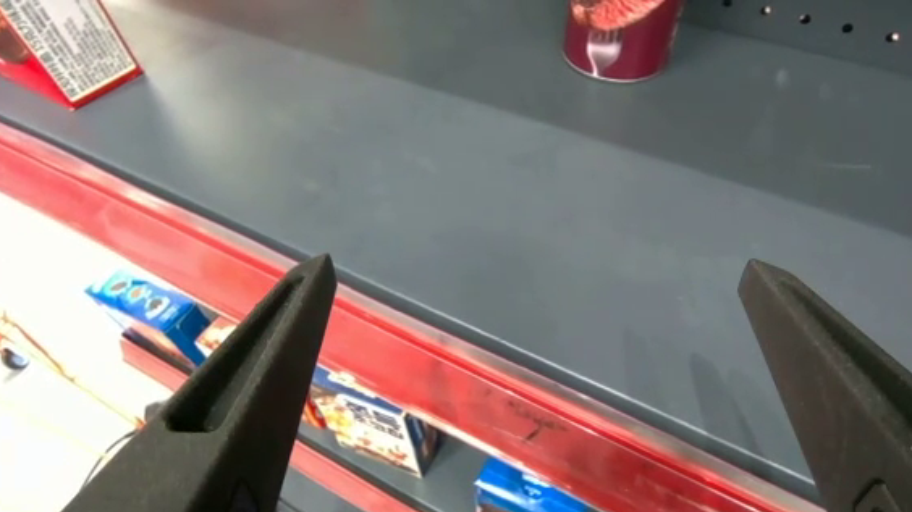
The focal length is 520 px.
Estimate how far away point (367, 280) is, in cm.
25.5
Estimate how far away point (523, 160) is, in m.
0.30
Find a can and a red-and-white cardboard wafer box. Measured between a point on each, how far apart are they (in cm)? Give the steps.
Can: at (620, 34), depth ≈ 32.2 cm
Red-and-white cardboard wafer box: at (59, 50), depth ≈ 30.4 cm
Difference across the image ≈ 33.4 cm
Depth difference = 32.2 - 30.4 = 1.8 cm
Total distance = sqrt(difference across the image^2 + depth difference^2) = sqrt(33.4^2 + 1.8^2) = 33.4 cm
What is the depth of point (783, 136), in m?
0.33
